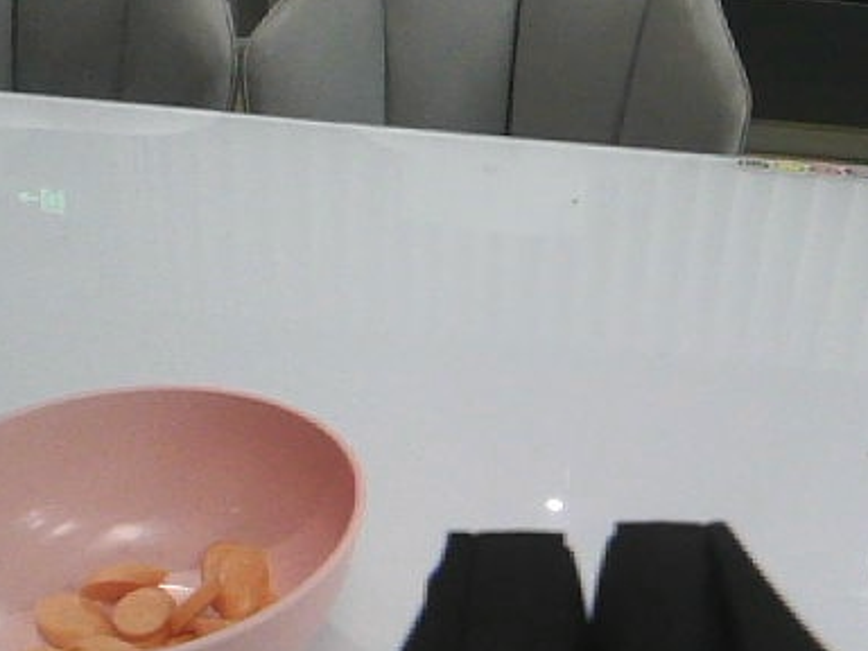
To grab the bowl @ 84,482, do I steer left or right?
That's left.
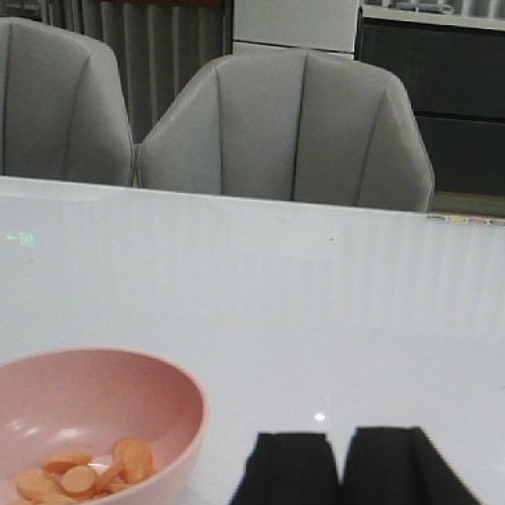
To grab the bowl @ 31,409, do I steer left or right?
That's left.
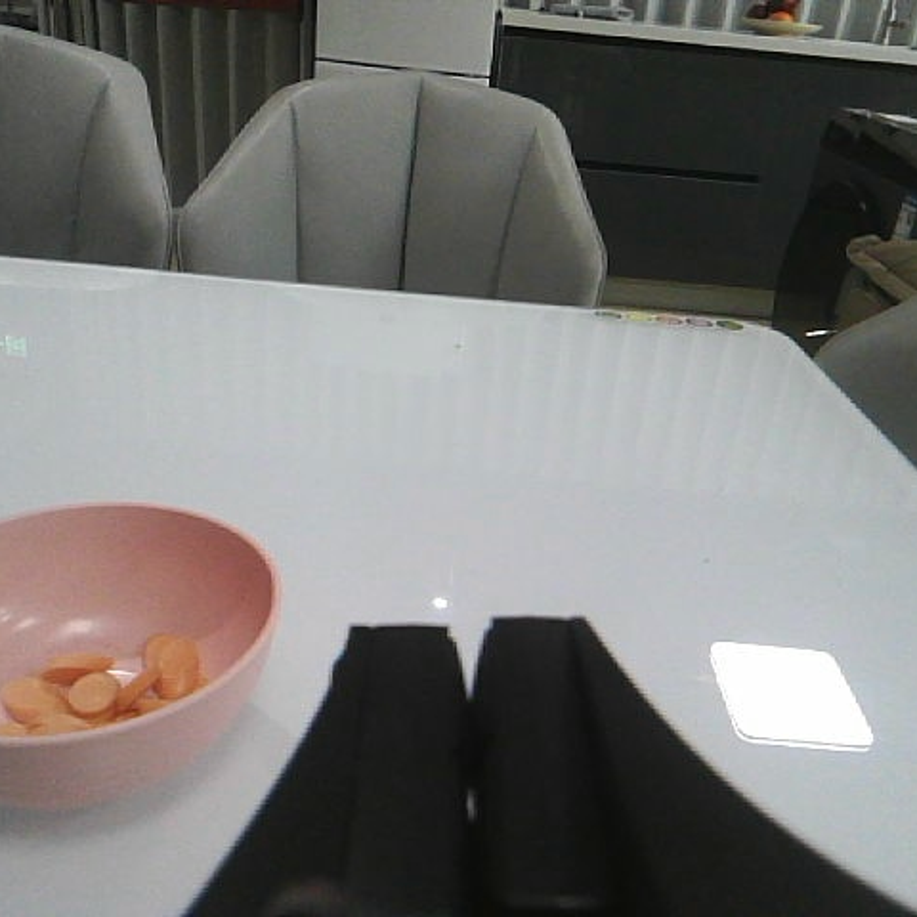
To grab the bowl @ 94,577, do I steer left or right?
That's left.
